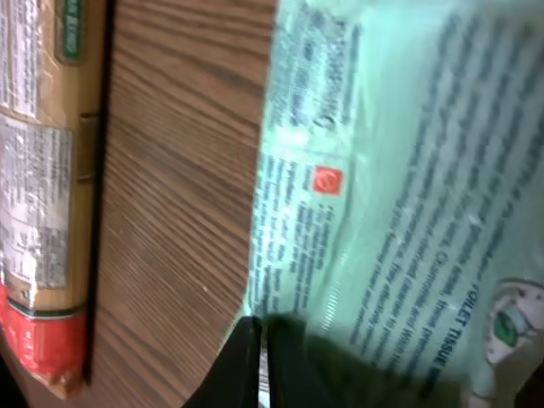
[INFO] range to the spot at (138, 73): 14.5 centimetres
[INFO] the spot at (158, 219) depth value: 15.2 centimetres
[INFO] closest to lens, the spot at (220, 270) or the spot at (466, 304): the spot at (466, 304)
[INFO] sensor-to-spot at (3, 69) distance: 14.7 centimetres
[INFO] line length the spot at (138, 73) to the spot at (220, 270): 8.5 centimetres
